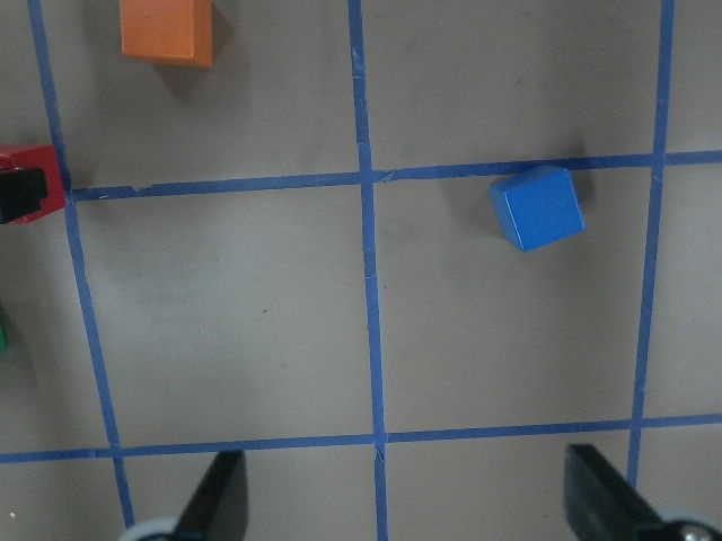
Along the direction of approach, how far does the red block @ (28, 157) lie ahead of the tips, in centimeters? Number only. 22.5
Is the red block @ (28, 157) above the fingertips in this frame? yes
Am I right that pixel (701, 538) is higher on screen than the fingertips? no
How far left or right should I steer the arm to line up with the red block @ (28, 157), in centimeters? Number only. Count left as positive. 25.4
